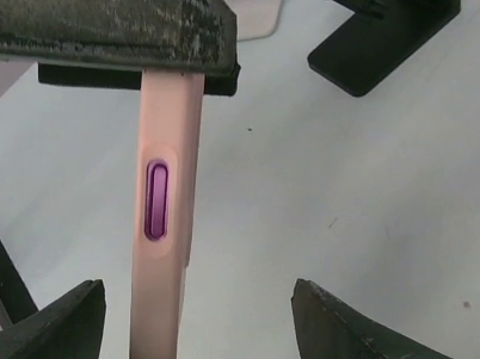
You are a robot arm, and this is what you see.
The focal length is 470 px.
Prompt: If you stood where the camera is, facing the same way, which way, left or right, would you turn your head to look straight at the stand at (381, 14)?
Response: Right.

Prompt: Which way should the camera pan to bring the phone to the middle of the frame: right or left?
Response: Left.

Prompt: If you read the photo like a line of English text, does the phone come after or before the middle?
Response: Before.

